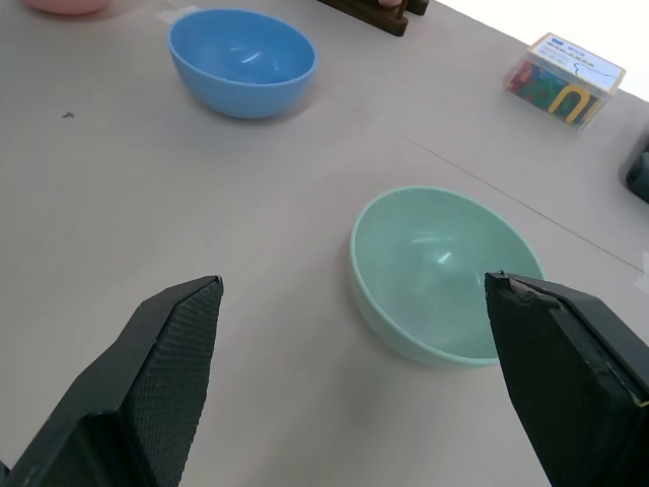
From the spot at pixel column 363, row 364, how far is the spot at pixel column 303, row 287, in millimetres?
Around 65 millimetres
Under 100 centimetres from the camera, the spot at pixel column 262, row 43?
Yes
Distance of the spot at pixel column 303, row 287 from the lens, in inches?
Around 10.9 inches
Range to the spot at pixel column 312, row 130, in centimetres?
Around 38.8 centimetres
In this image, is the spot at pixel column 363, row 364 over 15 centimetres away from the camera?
Yes
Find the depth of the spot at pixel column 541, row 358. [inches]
Around 3.0 inches
